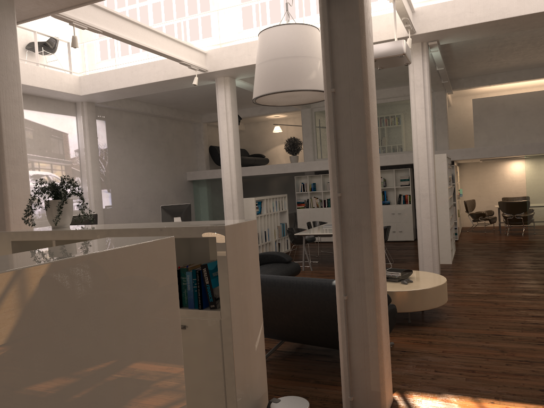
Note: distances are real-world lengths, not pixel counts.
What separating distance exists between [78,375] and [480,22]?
9201 mm

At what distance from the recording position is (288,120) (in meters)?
22.2

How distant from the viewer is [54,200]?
173 inches

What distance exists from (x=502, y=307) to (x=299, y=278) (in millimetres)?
4170

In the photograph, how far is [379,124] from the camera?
1684cm

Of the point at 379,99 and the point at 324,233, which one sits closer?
the point at 324,233

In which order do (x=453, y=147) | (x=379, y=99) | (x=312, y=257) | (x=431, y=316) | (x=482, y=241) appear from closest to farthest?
(x=431, y=316), (x=312, y=257), (x=482, y=241), (x=379, y=99), (x=453, y=147)

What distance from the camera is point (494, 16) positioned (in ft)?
28.6

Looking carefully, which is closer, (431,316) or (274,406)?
(274,406)

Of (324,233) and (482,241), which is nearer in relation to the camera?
(324,233)

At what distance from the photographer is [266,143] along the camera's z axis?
896 inches

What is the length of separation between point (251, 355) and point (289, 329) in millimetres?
1827

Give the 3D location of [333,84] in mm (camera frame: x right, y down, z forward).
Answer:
(563, -1085, 4286)

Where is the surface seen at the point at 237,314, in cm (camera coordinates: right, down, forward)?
(-26, 84, 358)

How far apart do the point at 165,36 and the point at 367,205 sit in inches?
284

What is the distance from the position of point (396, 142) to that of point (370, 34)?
12780 mm

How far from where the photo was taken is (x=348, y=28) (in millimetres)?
4202

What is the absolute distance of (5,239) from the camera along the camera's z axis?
442 cm

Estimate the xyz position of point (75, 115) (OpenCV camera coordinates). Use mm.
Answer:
(-5767, -2599, 13842)

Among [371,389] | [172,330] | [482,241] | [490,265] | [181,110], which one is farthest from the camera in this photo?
[181,110]

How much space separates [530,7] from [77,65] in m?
11.8

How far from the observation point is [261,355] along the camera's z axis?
3922 mm

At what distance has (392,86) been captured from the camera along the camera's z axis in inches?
634
